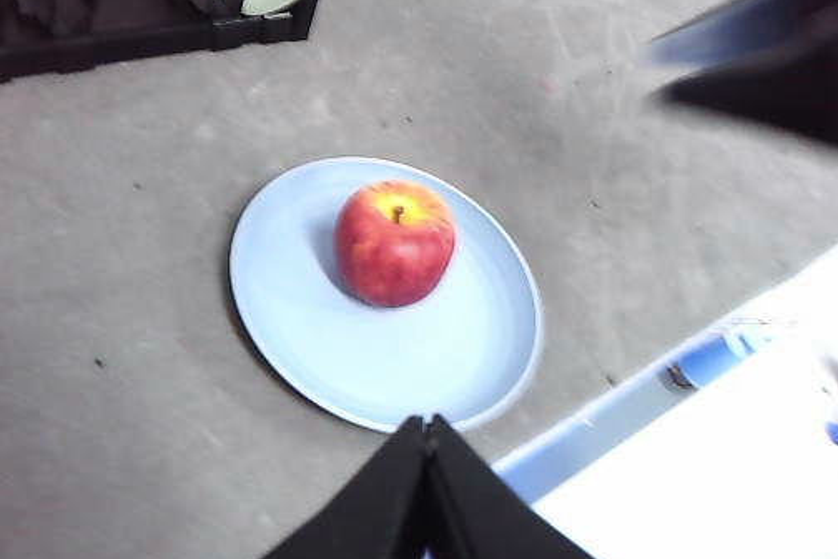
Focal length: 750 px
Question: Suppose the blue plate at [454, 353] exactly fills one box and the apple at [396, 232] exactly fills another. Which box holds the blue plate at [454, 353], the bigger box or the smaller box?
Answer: the bigger box

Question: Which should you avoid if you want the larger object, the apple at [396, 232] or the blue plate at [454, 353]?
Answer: the apple

